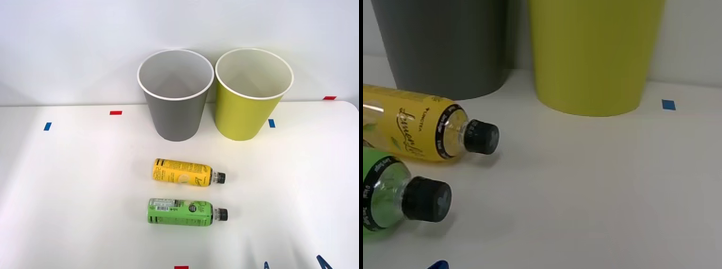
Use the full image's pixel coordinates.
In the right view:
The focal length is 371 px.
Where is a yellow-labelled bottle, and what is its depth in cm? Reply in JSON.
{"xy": [418, 122], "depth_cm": 33.7}
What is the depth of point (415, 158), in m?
0.36
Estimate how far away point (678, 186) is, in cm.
37.1
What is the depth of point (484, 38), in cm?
49.3
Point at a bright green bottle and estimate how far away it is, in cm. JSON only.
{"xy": [388, 197], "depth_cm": 25.7}
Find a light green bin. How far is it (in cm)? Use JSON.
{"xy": [598, 12], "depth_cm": 42.3}
